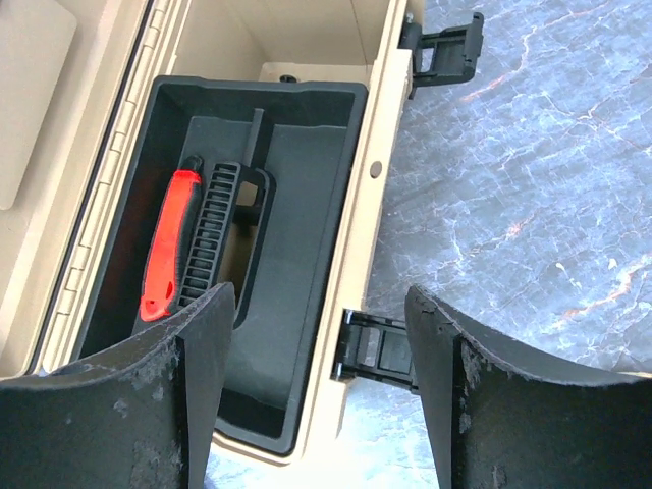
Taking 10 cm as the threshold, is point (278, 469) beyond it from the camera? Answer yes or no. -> yes
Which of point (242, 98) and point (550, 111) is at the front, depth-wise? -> point (242, 98)
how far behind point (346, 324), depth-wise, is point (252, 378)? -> 5 cm
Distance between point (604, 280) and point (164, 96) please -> 46 cm
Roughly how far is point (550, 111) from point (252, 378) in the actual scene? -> 42 cm
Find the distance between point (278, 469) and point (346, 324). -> 11 cm
